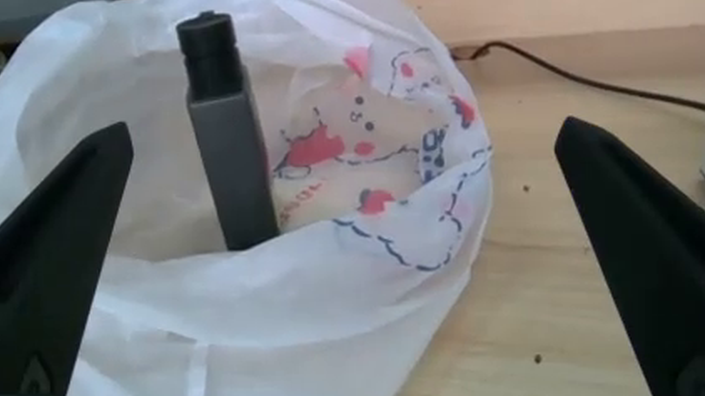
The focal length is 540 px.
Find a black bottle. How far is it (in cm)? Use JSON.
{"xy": [223, 116], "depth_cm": 29.1}
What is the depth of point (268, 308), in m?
0.251
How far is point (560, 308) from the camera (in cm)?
25.6
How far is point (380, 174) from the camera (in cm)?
38.9
